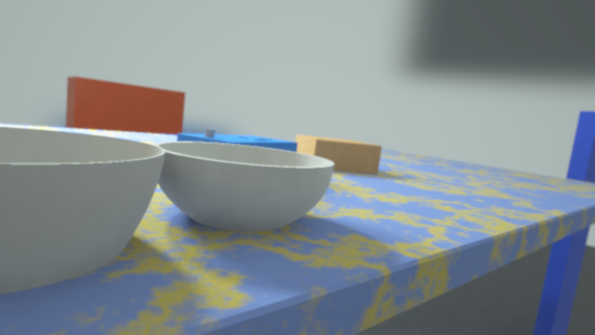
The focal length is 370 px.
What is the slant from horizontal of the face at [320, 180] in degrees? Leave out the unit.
83
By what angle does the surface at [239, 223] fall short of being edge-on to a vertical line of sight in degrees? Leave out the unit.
50
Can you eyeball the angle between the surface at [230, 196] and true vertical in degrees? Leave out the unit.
22
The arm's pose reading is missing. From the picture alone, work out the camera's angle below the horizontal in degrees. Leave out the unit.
7
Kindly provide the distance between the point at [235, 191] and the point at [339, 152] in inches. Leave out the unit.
15
